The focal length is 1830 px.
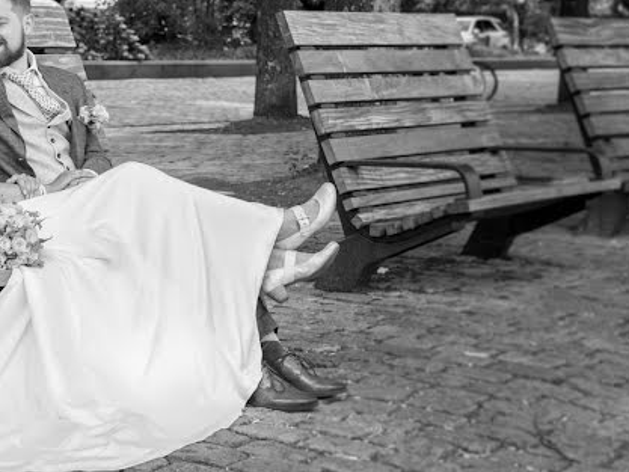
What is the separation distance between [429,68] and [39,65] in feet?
9.03

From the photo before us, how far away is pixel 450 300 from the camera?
8076 mm

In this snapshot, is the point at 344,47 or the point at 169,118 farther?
the point at 169,118

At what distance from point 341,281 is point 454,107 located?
1.33m

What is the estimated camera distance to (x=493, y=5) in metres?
62.1

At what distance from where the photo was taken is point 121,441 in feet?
16.7

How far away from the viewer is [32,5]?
6.75 m

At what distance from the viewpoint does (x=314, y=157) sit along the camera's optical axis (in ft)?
45.2

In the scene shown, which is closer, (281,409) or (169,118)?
(281,409)

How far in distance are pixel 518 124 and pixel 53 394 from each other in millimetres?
16447

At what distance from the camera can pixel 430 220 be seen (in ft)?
26.1

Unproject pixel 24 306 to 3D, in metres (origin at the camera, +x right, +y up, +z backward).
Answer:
(-0.84, -0.21, -5.31)

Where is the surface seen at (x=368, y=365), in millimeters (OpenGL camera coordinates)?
(194, -463, -6555)

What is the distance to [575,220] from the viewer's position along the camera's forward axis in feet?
36.5

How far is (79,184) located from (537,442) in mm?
1652

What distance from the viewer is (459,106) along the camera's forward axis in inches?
355

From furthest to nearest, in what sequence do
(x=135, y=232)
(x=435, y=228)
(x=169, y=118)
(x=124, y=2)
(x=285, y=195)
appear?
(x=124, y=2) → (x=169, y=118) → (x=285, y=195) → (x=435, y=228) → (x=135, y=232)

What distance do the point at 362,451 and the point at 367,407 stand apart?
0.53m

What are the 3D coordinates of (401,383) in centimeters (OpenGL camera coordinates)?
(30, -51, -629)

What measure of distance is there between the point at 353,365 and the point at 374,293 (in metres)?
1.65

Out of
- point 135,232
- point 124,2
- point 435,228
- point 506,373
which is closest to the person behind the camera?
point 135,232

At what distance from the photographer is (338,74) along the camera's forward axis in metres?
8.17
